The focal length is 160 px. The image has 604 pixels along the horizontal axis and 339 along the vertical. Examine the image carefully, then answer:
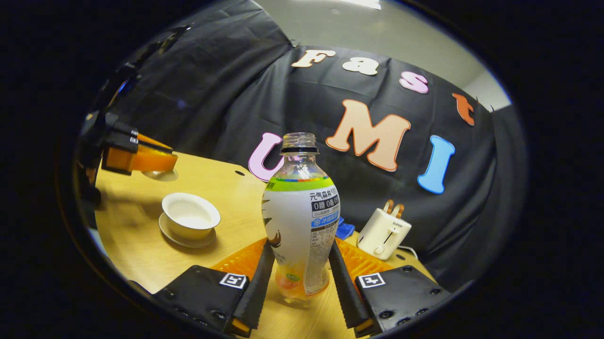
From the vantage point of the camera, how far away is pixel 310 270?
97 millimetres

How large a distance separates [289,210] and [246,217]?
324 mm

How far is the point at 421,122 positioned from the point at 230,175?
1001mm

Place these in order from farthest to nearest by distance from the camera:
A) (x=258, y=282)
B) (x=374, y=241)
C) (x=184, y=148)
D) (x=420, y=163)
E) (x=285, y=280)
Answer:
1. (x=184, y=148)
2. (x=420, y=163)
3. (x=374, y=241)
4. (x=285, y=280)
5. (x=258, y=282)

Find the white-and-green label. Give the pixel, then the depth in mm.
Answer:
[302, 221], 86 mm

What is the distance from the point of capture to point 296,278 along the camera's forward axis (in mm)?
98

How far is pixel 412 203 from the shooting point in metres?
0.52

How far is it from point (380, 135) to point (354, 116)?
16.9 centimetres

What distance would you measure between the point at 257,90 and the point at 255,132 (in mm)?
339

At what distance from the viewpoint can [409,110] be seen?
0.56m

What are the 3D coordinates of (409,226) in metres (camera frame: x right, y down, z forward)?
(0.304, 0.173, 0.329)

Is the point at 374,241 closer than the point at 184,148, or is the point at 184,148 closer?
the point at 374,241

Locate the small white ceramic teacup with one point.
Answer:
(190, 217)

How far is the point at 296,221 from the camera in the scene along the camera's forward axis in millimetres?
86

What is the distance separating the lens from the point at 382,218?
0.37m

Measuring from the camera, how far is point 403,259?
0.40 meters

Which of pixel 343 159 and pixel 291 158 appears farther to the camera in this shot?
pixel 343 159

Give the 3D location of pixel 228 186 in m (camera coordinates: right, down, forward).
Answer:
(-0.296, 0.060, 0.546)

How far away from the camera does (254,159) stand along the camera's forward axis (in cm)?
80.9
